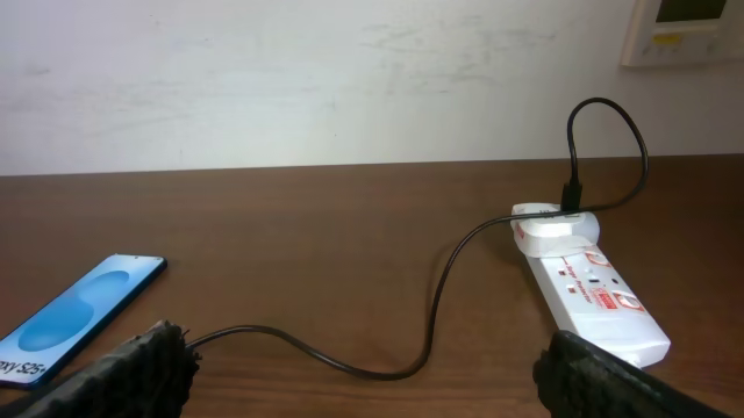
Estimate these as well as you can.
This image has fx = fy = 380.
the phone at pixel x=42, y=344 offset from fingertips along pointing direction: 16 cm
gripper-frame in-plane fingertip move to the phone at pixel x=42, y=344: left 27 cm / down 16 cm
